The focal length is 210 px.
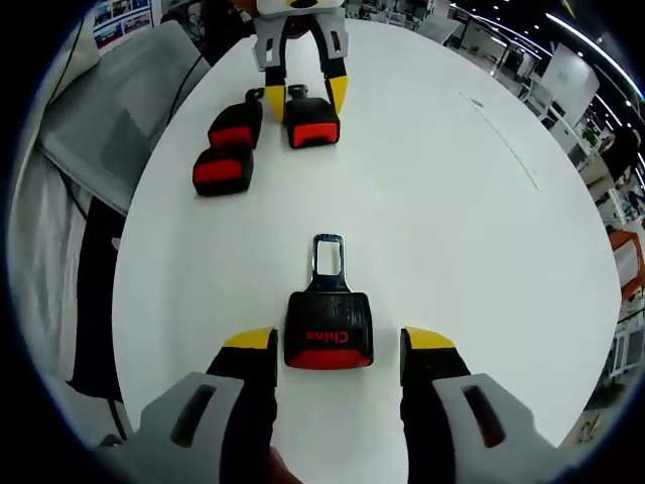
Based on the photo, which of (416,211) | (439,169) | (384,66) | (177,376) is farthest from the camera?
(384,66)

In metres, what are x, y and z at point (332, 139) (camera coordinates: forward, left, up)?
(0.201, -0.004, 0.104)

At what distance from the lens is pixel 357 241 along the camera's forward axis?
0.167m

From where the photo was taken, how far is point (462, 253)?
171mm

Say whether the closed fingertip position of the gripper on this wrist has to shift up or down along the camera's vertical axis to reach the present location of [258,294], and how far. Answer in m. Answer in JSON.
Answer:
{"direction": "up", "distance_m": 0.024}

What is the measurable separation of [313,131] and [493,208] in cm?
22.8

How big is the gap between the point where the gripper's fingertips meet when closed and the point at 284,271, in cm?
5.9

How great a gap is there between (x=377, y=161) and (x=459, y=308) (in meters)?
0.164

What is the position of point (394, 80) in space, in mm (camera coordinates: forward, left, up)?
(341, -141, 340)

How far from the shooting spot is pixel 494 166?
0.247 metres

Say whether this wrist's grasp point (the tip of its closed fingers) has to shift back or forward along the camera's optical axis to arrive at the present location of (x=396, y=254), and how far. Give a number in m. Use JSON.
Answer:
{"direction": "forward", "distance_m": 0.040}

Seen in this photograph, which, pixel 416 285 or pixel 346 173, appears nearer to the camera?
pixel 416 285

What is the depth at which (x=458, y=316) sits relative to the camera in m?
0.145

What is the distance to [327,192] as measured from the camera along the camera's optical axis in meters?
0.187

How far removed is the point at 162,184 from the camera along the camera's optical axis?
18.1 cm

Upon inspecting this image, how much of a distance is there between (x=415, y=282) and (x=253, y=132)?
199mm

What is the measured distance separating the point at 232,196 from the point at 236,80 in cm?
31.2

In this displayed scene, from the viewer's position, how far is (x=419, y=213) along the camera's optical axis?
186 millimetres

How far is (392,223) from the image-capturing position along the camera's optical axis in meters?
0.178

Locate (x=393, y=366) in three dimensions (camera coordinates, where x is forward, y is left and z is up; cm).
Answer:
(12.6, -4.6, -8.8)

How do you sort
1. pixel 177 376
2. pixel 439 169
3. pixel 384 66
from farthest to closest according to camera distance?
pixel 384 66 > pixel 439 169 > pixel 177 376

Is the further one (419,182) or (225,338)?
(419,182)

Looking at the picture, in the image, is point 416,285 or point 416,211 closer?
point 416,285

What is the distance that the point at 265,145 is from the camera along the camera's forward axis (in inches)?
8.29

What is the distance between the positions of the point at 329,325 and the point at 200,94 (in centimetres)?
43.4

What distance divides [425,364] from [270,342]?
0.071 metres

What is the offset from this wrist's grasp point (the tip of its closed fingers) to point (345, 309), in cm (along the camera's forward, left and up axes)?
(-0.6, -0.6, 2.3)
